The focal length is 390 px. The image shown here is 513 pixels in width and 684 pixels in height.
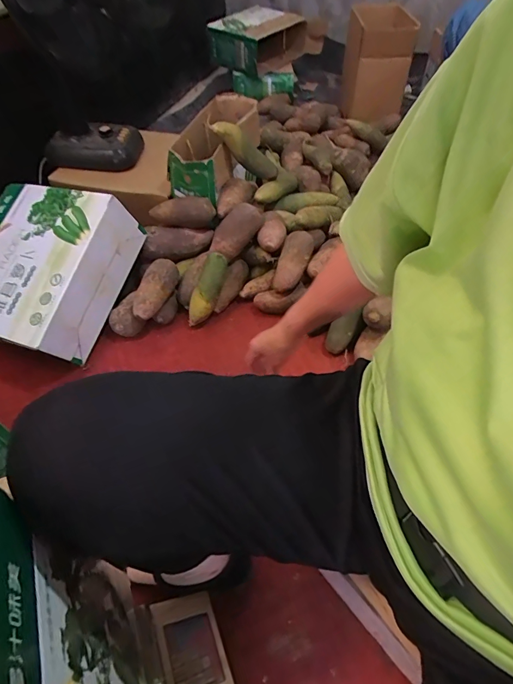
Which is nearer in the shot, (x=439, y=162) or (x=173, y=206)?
(x=439, y=162)

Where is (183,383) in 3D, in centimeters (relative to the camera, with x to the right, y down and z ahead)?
(-6.3, 3.6, 33.7)

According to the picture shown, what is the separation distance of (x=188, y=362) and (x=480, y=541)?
764mm

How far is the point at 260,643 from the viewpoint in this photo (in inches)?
21.12

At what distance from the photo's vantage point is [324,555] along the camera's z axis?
32.7cm

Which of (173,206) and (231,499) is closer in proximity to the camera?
(231,499)

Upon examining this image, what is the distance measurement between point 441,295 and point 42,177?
1.209 m

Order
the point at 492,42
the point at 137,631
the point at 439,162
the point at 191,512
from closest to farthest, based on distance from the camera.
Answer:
the point at 492,42 → the point at 439,162 → the point at 191,512 → the point at 137,631

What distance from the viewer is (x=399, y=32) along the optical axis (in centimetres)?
129.6

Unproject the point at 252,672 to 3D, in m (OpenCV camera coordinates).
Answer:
(-0.005, 0.441, 0.518)

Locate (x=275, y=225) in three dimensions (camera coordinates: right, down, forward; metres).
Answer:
(0.046, -0.278, 0.920)

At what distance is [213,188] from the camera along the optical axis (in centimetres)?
97.2

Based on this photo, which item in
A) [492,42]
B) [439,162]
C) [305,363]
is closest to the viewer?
[492,42]

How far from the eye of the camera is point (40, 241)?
0.835m

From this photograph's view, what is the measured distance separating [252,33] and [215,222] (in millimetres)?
1155

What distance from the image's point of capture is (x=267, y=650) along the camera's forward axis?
0.532 meters

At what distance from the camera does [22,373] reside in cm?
87.0

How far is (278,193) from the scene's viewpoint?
1.069m

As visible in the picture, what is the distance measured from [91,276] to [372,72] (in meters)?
1.208

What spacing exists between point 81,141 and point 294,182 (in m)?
0.584

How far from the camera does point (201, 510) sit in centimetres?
30.2

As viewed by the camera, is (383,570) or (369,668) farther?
(369,668)

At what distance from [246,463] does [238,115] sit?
4.058 feet
